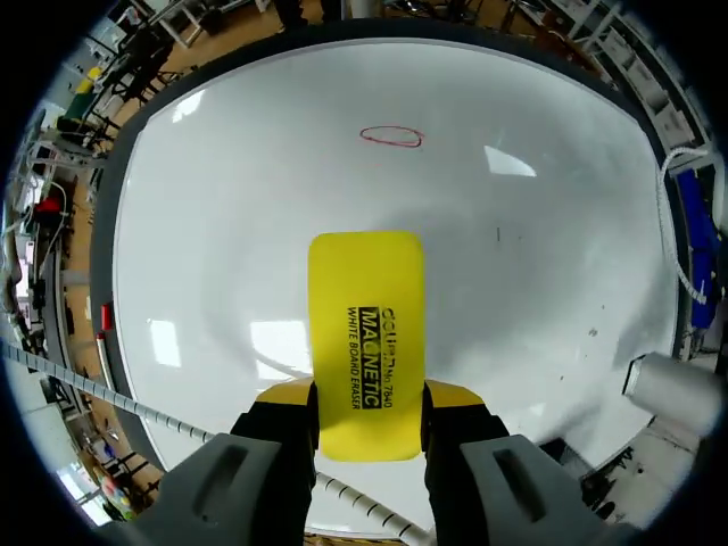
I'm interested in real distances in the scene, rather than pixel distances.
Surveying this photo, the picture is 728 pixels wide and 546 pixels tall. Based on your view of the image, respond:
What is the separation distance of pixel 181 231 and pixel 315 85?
0.190 meters

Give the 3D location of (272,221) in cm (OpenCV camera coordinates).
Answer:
(-7.5, -4.4, 16.9)

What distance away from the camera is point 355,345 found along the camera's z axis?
0.088 metres

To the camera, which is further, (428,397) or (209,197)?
(209,197)

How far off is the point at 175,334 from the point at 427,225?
9.84 inches

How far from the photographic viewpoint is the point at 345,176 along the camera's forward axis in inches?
6.53

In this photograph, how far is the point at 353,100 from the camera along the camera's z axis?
0.546 ft

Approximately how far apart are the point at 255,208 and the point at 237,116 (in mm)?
117

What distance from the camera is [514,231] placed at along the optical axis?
0.157 m

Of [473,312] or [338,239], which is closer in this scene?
[338,239]

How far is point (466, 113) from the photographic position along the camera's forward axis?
0.160 metres

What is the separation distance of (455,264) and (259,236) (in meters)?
0.147

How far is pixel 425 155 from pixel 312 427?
184mm

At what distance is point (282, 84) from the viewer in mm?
172

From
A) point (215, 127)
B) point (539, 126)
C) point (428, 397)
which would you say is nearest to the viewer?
point (428, 397)

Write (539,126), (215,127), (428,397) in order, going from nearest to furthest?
(428,397) < (539,126) < (215,127)

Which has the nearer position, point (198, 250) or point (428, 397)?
point (428, 397)

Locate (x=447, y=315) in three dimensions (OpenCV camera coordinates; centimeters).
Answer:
(5.4, 2.6, 16.0)

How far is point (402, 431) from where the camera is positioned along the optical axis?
8.5 centimetres

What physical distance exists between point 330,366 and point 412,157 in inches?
6.04

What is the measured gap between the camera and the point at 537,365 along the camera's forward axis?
0.154m

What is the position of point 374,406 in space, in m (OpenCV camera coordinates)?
(0.002, 0.051, 0.086)

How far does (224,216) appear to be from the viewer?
172 millimetres
